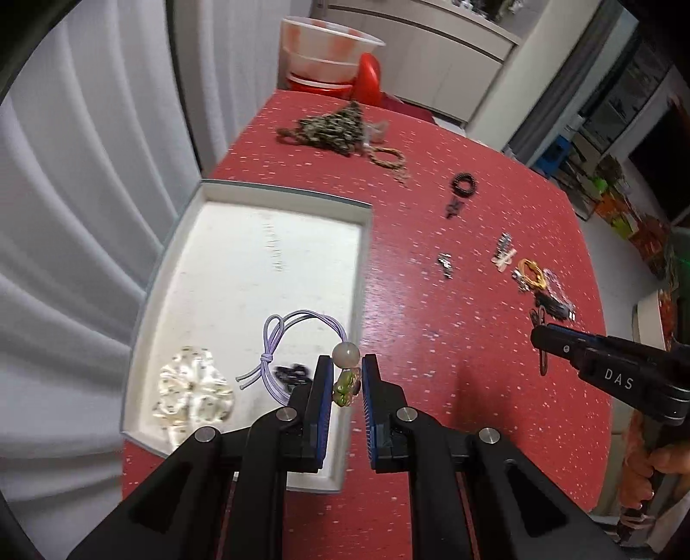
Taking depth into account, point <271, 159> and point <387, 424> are 37 cm apart.
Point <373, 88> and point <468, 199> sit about 55 cm from each other.
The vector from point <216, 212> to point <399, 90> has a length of 167 cm.
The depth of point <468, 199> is 38 cm.
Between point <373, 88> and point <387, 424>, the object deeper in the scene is point <373, 88>.
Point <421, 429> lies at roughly 7 cm from the camera.
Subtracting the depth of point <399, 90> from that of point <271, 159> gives -98 cm.
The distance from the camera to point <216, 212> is 28 cm.
